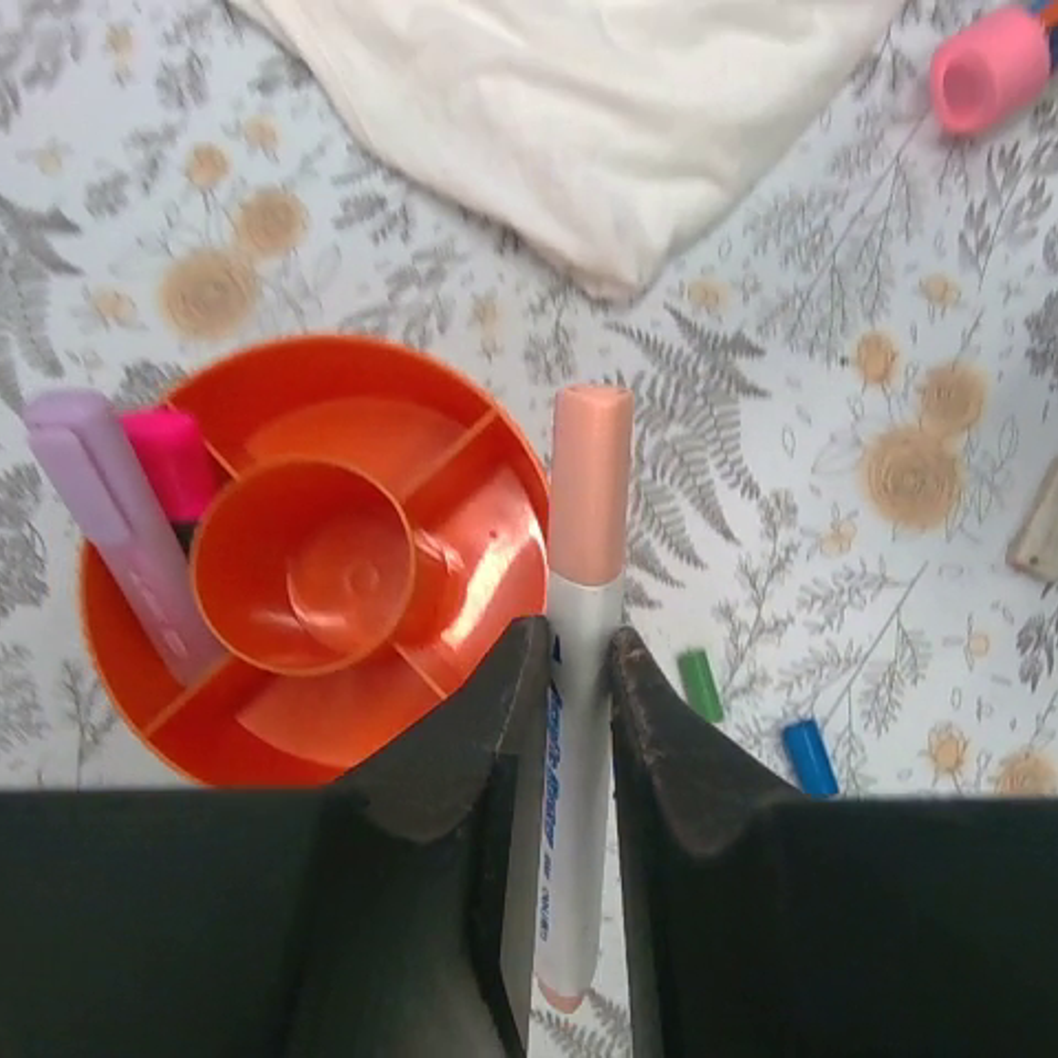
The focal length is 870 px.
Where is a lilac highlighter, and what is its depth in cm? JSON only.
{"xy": [78, 439], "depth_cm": 23.1}
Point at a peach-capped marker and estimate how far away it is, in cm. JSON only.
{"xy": [591, 435], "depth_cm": 13.7}
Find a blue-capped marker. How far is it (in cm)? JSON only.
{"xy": [803, 739], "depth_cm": 35.2}
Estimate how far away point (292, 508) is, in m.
0.27
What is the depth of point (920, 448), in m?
0.38
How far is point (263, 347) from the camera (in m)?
0.27
